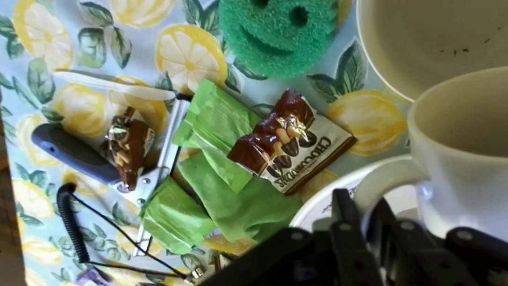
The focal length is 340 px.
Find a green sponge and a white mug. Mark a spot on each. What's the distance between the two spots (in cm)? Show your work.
Green sponge: at (277, 42), depth ≈ 29.2 cm
White mug: at (502, 206), depth ≈ 12.6 cm
Gap in the image plane ≈ 15.2 cm
Depth gap = 29.2 - 12.6 = 16.6 cm
Total distance = √(gap in the image plane² + depth gap²) = √(15.2² + 16.6²) = 22.5 cm
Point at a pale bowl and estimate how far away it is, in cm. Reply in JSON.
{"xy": [393, 52], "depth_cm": 26.6}
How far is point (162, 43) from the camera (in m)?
0.354
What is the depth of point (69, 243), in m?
0.571
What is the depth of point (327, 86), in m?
0.334
